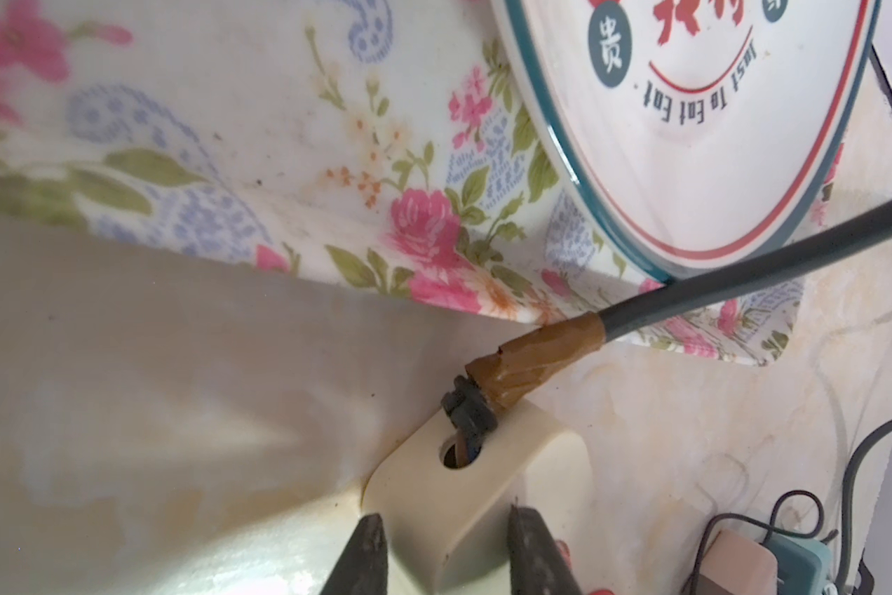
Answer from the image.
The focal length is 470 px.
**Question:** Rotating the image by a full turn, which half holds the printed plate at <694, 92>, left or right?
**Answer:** Right.

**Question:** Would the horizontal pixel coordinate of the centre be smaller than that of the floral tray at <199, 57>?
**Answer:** No.

